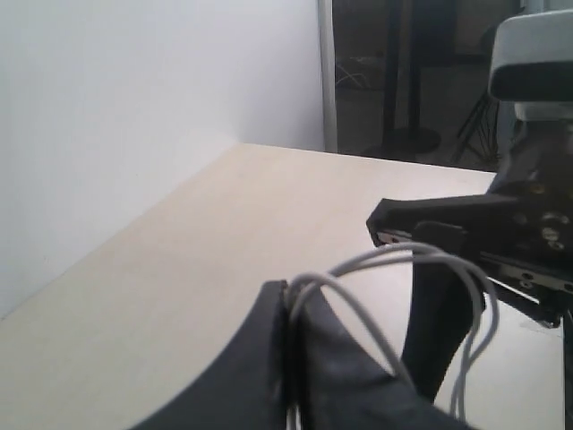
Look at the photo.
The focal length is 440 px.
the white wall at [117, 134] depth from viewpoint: 76.2cm
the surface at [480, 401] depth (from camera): 45.8cm
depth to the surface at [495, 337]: 52.7cm
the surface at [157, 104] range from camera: 83.3cm
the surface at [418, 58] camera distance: 257.8cm
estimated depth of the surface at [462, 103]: 267.6cm
